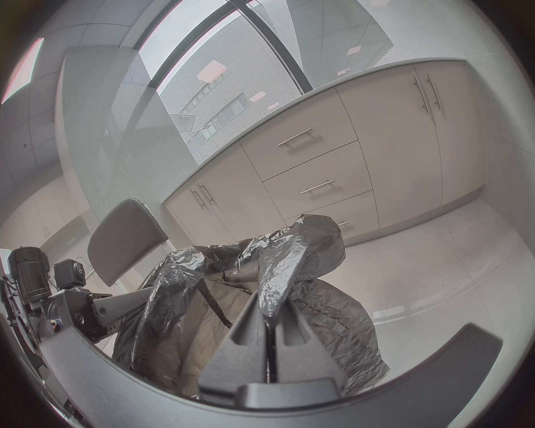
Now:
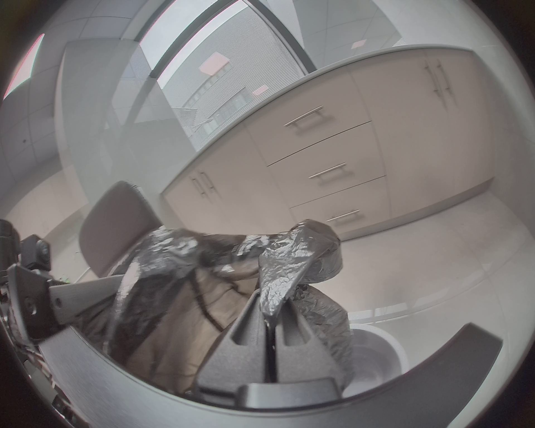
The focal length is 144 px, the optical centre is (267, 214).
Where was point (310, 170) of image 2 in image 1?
[302, 186]
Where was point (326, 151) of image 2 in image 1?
[316, 168]
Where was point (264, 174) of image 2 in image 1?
[259, 189]
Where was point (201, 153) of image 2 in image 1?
[200, 168]
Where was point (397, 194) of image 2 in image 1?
[384, 206]
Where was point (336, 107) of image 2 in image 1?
[325, 127]
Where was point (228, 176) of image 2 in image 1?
[226, 190]
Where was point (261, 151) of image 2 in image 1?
[256, 168]
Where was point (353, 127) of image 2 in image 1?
[341, 146]
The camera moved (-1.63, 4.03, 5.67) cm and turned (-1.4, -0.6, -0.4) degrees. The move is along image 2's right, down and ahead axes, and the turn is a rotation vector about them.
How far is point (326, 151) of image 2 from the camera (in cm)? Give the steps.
Same point in image 1: (316, 168)
Lens distortion: too large to triangulate
Estimated depth ≈ 50.5 cm
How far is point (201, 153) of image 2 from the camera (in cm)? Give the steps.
Same point in image 1: (200, 168)
Lens distortion: too large to triangulate
Estimated depth ≈ 66.3 cm
